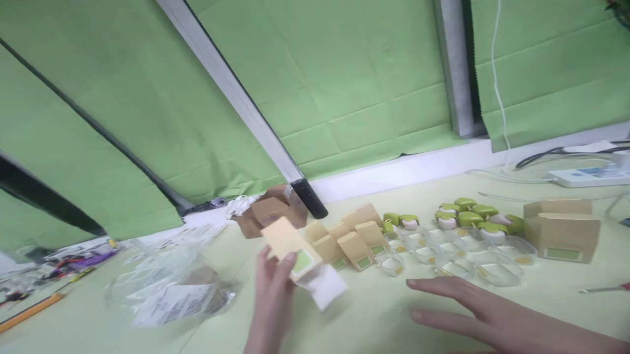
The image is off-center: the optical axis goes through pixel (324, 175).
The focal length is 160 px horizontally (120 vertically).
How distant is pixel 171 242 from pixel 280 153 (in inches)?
34.40

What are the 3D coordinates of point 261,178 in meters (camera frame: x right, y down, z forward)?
(-0.340, 0.023, 0.857)

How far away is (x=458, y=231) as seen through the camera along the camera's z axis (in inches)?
14.22

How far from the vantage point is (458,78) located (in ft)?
1.686

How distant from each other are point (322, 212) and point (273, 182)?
0.383 meters

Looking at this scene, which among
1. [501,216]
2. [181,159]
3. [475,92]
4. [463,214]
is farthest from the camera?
[181,159]

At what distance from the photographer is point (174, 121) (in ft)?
2.375

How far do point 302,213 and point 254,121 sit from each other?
0.545 meters

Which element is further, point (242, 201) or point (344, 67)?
point (242, 201)

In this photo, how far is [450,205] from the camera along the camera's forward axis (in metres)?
0.425

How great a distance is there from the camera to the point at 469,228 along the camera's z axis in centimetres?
36.0

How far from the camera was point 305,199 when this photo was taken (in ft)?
1.999

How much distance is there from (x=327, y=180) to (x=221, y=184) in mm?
660

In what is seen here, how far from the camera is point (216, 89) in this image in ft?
2.022

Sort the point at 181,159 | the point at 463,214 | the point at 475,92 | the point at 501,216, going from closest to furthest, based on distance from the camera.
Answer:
the point at 501,216
the point at 463,214
the point at 475,92
the point at 181,159

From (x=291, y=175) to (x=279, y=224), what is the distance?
0.502 m

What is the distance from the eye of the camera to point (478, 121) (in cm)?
59.1

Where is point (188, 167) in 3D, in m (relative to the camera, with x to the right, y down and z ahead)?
(-0.743, -0.054, 0.865)

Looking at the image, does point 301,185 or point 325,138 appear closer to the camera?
point 301,185

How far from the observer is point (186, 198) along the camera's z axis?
1006mm

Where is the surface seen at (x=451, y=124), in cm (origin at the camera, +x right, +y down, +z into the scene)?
(51.5, -27.0, 63.4)

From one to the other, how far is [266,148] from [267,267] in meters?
0.611
